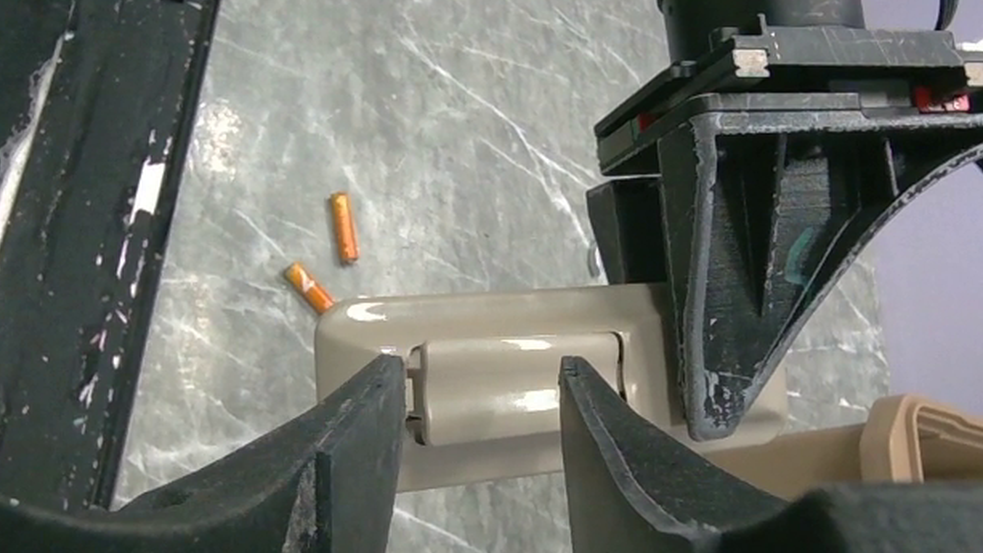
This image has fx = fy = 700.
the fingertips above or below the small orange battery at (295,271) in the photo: below
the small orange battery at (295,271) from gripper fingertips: 27.6 cm
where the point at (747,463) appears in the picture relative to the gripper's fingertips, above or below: below
